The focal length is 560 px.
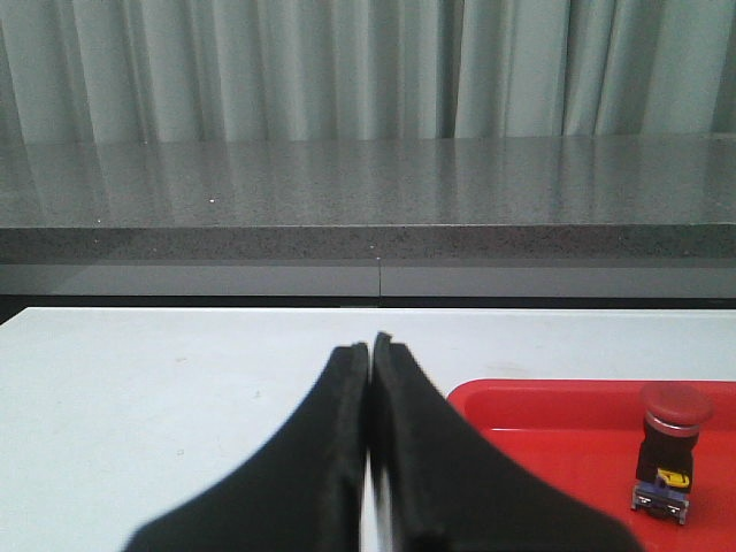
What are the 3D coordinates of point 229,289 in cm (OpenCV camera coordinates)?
(-16.3, 4.5, 66.0)

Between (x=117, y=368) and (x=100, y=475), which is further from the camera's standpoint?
(x=117, y=368)

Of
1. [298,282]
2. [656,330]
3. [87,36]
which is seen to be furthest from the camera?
[87,36]

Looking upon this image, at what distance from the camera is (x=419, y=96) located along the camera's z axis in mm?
1183

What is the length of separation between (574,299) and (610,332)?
0.217 feet

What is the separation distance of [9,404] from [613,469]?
1.592 feet

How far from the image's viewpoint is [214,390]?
19.61 inches

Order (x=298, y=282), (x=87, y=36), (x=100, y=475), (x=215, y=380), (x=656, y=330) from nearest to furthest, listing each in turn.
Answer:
(x=100, y=475) < (x=215, y=380) < (x=656, y=330) < (x=298, y=282) < (x=87, y=36)

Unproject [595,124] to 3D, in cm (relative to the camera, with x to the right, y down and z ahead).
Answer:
(46.6, -25.9, 116.9)

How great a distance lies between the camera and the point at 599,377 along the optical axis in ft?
1.634

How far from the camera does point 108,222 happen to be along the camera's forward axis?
65.8 centimetres

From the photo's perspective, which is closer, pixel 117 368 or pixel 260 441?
pixel 260 441

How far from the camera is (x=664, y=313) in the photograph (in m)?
0.609

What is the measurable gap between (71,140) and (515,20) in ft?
3.228

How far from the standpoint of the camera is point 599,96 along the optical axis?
1150 mm

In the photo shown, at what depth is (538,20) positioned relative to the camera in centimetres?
109.4

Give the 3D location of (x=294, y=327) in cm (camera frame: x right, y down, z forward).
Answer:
(-8.0, 8.3, 60.7)

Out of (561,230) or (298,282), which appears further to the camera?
(298,282)

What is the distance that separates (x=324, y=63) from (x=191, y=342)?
78.9 centimetres

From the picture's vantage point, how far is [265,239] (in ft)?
2.065

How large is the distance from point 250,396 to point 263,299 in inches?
7.54

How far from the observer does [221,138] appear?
125.5 centimetres

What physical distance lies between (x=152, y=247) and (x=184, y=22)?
0.715 m
